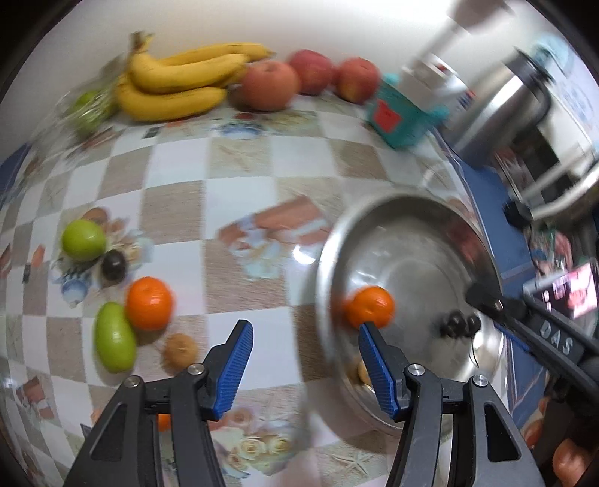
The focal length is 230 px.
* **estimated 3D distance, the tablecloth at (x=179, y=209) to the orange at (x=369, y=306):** 7.0 inches
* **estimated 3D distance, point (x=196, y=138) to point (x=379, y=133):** 9.3 inches
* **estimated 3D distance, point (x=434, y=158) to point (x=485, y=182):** 5.8 inches
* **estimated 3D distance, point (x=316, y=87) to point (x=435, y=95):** 6.7 inches
